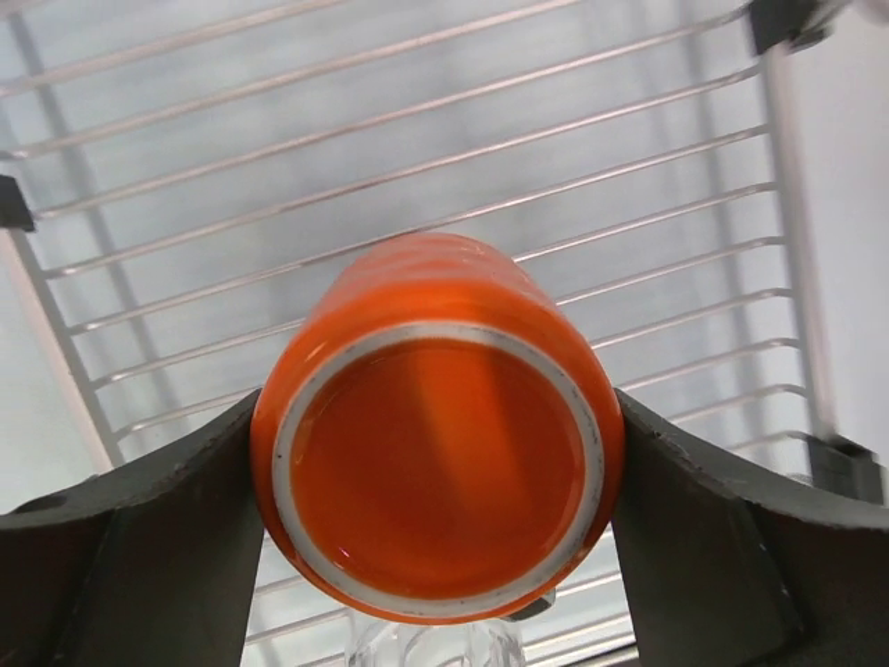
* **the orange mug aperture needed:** 0.082 m.
